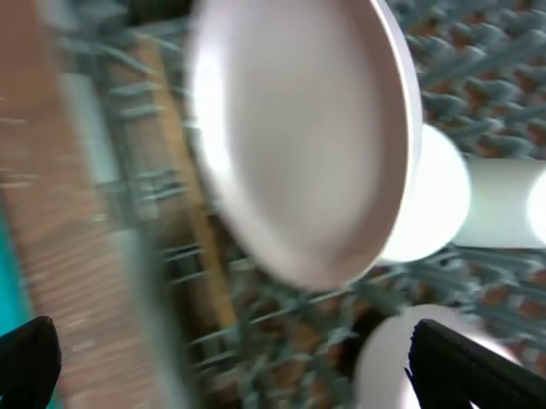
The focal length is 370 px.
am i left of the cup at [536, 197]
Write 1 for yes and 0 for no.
1
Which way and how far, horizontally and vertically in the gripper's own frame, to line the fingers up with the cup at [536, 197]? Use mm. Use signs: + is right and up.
[197, -24]
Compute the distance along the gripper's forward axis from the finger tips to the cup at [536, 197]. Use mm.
148
